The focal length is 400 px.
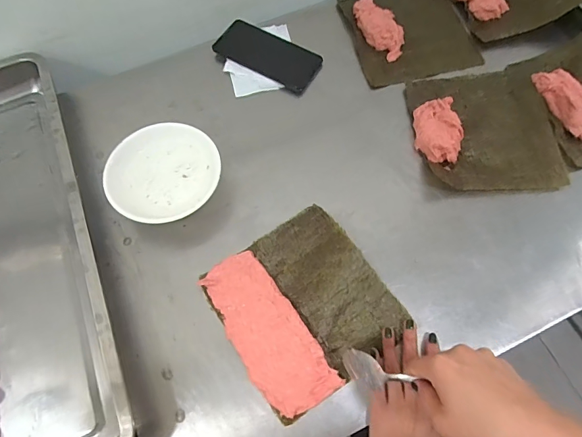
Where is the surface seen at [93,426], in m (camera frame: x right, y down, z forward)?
(-0.212, 0.223, 0.424)

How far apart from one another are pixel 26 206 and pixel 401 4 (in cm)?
65.3

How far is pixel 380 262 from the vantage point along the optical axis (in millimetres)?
495

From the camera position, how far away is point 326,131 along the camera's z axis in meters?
0.580

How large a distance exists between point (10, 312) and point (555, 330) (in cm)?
135.6

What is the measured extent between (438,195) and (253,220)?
249mm

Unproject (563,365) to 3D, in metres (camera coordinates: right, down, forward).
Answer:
(0.801, 0.433, 1.165)

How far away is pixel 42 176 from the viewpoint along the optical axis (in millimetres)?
543

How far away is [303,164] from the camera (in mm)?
558

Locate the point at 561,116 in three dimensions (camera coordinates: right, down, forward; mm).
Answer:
(380, -143, 555)

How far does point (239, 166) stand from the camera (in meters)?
0.562

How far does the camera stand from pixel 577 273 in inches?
18.89

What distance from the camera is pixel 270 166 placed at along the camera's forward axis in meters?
0.560

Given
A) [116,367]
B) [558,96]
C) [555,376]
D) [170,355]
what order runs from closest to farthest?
[116,367] < [170,355] < [558,96] < [555,376]

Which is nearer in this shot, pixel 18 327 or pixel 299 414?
pixel 299 414

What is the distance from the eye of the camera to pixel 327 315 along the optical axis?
0.463 m

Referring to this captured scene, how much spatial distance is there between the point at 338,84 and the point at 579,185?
35.9 cm

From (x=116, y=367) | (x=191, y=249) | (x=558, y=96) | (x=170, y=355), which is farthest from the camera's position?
(x=558, y=96)

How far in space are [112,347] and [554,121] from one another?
634 mm

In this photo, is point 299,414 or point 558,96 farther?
point 558,96

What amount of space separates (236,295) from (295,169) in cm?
19.5

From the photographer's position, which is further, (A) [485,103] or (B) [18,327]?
(A) [485,103]

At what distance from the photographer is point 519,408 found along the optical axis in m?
0.274
